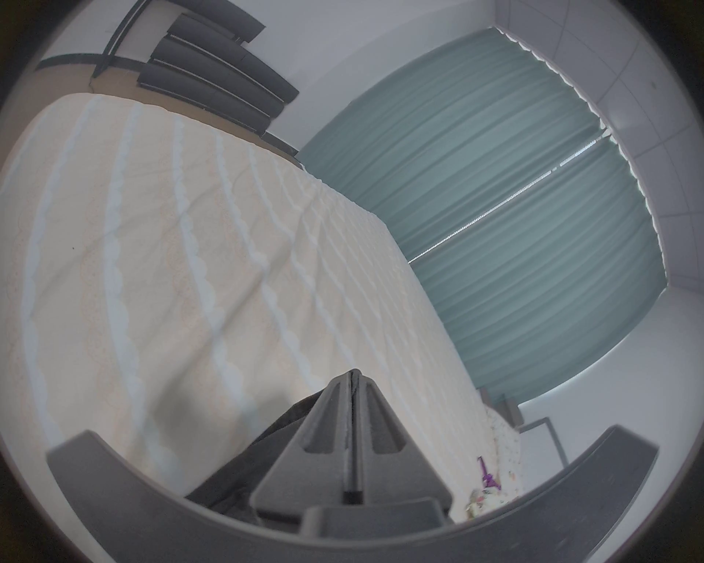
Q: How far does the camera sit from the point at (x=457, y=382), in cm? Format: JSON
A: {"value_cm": 72}
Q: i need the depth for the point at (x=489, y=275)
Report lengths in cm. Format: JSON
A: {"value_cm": 124}
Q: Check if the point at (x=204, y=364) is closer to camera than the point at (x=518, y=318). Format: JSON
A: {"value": true}
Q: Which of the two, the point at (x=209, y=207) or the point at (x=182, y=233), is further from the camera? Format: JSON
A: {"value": "point at (x=209, y=207)"}
